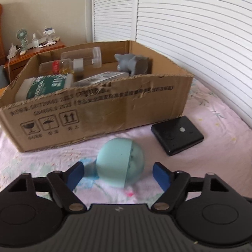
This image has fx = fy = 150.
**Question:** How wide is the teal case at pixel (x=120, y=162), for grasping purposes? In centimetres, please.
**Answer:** 4.9

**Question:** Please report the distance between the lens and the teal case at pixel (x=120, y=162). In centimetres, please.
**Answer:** 14.0

